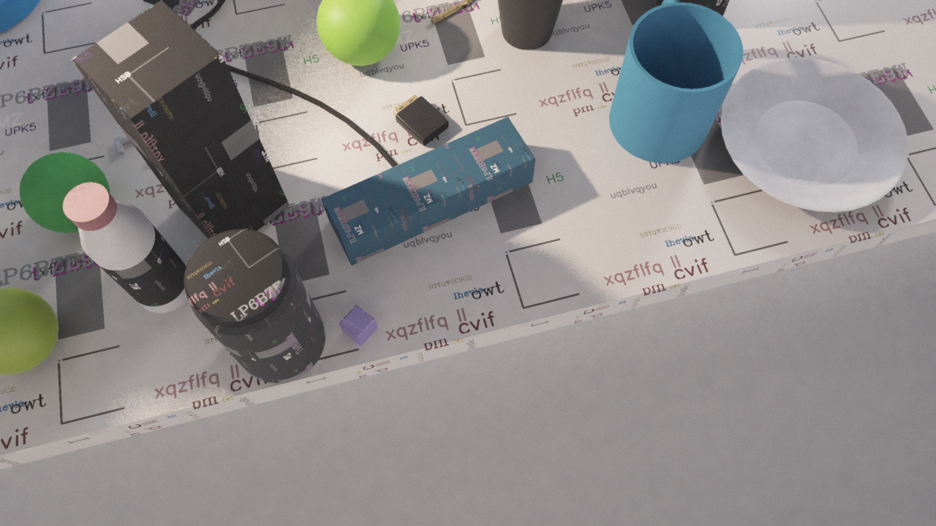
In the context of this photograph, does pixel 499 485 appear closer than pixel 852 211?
No

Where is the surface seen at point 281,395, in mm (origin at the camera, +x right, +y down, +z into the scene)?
(-151, 107, 629)

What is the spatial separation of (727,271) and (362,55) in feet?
1.213

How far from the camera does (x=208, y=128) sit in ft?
1.752

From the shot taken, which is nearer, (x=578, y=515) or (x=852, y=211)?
(x=852, y=211)

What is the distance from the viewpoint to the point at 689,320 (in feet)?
4.189

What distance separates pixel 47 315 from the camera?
0.596 m

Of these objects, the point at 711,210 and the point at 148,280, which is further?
the point at 711,210

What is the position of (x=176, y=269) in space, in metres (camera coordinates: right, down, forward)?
(-0.228, 0.005, 0.610)

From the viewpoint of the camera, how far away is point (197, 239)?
664 millimetres

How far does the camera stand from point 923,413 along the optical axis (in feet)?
3.970

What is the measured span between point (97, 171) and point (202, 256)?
204mm

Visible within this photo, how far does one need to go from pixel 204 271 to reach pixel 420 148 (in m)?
0.260

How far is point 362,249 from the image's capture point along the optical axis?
637mm

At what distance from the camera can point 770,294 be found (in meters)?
1.295

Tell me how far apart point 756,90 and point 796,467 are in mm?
703

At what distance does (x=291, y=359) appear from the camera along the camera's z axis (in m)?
0.571
